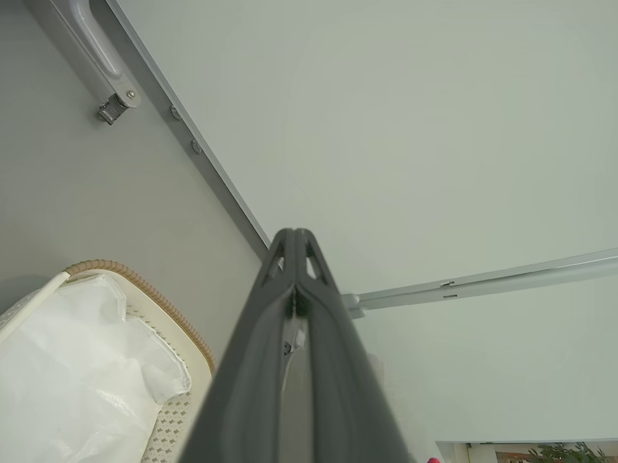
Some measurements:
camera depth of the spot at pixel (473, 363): 103.8 cm
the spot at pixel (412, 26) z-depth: 51.4 cm
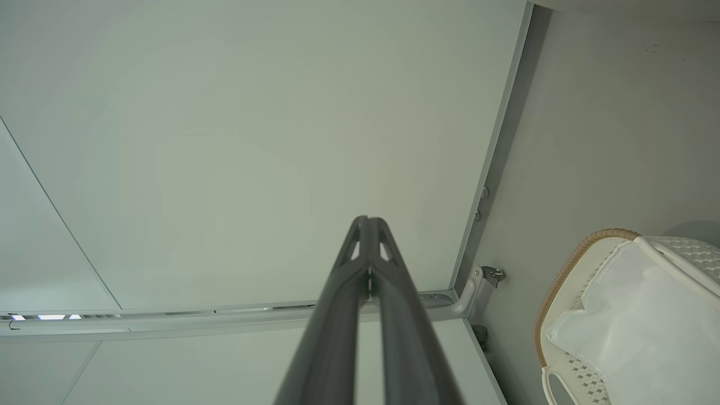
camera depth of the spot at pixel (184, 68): 57.2 cm
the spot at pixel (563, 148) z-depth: 58.4 cm
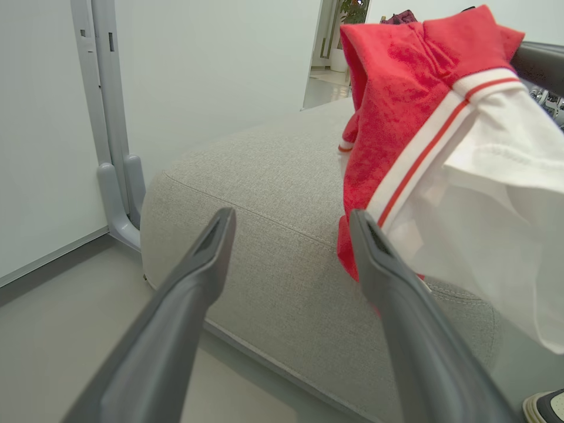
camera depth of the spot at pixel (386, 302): 7.7 cm
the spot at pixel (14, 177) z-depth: 49.0 cm
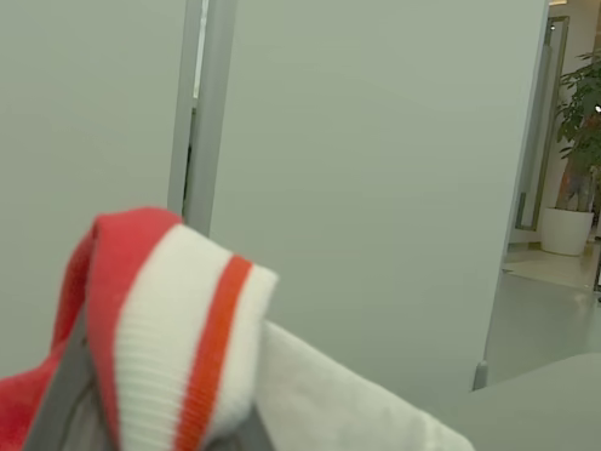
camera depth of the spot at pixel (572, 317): 390.2 cm
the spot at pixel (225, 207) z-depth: 88.8 cm
